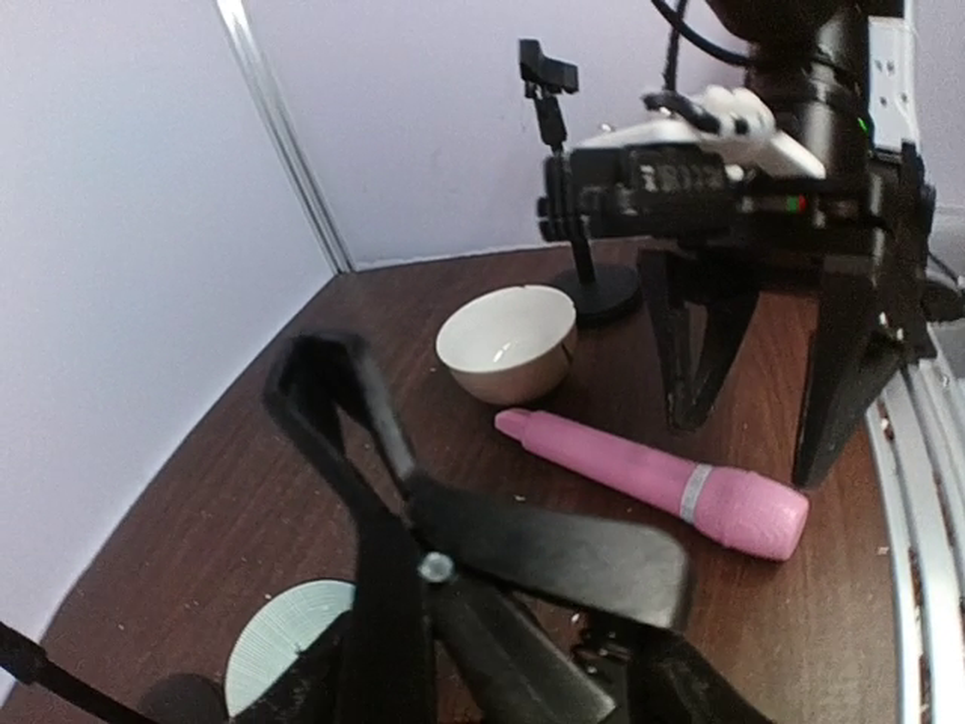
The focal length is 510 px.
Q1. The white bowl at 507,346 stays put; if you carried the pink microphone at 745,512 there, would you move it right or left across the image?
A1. left

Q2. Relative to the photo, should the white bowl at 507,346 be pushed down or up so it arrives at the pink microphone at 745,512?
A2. down

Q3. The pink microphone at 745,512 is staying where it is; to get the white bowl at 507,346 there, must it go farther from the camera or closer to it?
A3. closer

